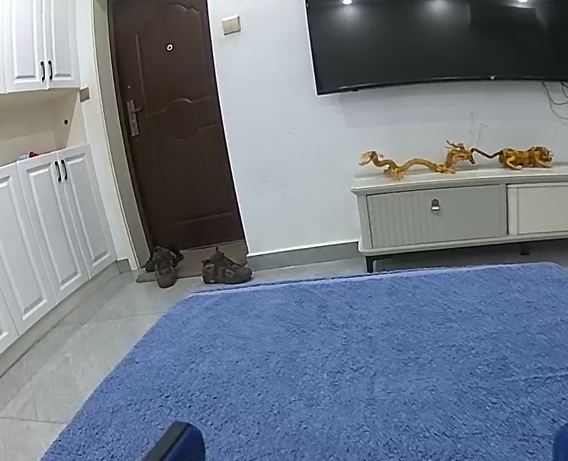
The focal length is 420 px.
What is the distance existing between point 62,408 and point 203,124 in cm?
190.0

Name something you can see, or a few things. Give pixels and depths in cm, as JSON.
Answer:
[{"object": "blue fleece cover", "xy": [372, 422], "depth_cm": 30.2}]

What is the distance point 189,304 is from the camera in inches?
24.80

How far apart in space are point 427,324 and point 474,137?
1583 mm

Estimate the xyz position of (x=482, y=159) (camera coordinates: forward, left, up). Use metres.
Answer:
(1.701, -0.865, 0.345)

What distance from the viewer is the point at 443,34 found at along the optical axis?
5.230ft

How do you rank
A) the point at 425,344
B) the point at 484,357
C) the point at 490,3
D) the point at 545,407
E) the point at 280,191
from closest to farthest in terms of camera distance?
the point at 545,407, the point at 484,357, the point at 425,344, the point at 490,3, the point at 280,191

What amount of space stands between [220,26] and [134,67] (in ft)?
3.51

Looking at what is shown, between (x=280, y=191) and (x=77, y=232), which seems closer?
(x=280, y=191)

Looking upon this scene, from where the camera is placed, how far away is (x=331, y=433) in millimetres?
302

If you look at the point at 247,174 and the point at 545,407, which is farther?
the point at 247,174

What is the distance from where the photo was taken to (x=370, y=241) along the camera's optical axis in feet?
5.57

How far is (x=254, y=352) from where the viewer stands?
0.46 metres

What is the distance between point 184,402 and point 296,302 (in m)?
0.22

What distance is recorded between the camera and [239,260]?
2.30 m

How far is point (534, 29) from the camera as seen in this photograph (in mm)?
1481

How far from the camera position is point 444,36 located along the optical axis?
5.238 feet

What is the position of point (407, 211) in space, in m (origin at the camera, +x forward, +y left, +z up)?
(1.636, -0.495, 0.085)
